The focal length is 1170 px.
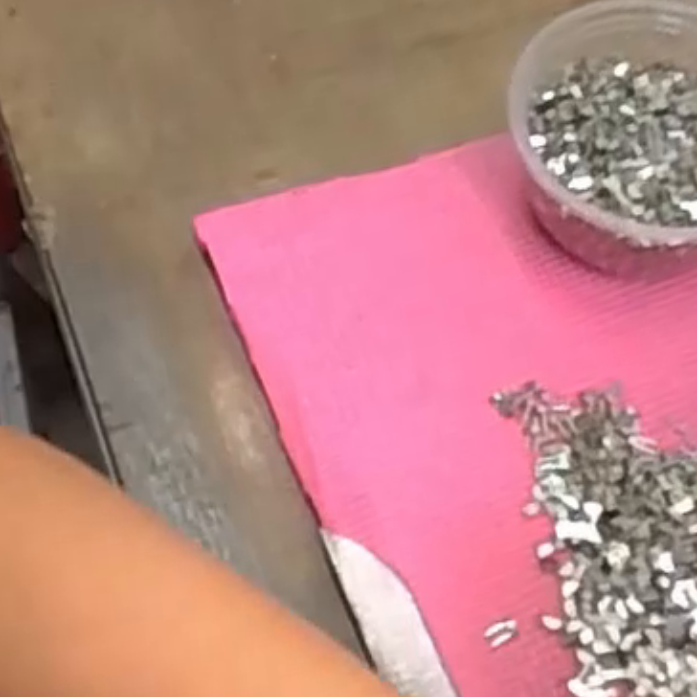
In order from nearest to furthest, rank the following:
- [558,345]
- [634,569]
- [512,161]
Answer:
[634,569]
[558,345]
[512,161]

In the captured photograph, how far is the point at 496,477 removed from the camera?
41.1 cm

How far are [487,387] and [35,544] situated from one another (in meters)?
0.181

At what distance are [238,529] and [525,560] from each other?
0.324 ft

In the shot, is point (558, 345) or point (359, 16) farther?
point (359, 16)

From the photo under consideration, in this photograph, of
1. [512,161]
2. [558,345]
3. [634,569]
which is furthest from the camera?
[512,161]

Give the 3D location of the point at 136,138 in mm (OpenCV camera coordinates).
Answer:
(-90, -89, 496)

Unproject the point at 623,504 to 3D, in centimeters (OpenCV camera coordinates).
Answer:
(9.3, 5.3, 40.0)

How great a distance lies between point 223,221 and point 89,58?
0.117 m

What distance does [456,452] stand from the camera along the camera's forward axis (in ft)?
1.362

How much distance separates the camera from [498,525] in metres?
0.401

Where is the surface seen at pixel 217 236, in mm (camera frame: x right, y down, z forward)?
(-51, -44, 457)

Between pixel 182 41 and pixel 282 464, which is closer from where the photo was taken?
pixel 282 464

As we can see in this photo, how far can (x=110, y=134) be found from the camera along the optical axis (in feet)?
1.634

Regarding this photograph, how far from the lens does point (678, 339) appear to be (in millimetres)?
442

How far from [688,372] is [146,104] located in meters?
0.251

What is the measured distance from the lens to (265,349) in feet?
1.420

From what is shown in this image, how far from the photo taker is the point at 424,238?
46.3 cm

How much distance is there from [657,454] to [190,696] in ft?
0.648

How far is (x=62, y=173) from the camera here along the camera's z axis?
1.604ft

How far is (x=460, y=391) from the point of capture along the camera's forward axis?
42.8cm

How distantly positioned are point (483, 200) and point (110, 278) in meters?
0.153
